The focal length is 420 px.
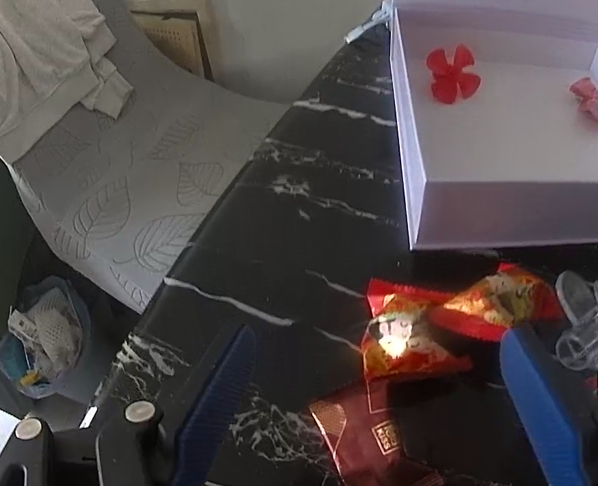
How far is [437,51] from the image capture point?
1.002 ft

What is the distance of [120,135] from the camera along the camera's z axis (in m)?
0.75

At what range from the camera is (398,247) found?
252mm

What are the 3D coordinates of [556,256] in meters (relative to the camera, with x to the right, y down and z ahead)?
(0.162, 0.011, 0.231)

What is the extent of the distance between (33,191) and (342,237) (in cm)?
64.4

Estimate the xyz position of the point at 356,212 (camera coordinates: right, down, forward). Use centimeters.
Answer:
(3.7, -2.0, 27.2)

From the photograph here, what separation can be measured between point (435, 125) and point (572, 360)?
8.07 inches

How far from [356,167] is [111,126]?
64.2 centimetres

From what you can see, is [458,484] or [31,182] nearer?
[458,484]

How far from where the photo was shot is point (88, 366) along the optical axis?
0.81 m

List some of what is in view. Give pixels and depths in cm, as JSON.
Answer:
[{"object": "dark red packet", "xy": [374, 452], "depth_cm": 17.3}, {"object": "open white box", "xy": [558, 210], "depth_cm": 20.9}]

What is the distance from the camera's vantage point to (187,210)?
2.222 ft

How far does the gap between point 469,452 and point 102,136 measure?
789 mm

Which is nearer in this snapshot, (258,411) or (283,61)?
(258,411)

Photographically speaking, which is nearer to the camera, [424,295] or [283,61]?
[424,295]

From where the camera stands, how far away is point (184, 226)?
0.66 metres

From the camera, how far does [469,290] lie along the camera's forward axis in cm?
19.1

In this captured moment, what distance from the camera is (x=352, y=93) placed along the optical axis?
34.8 cm
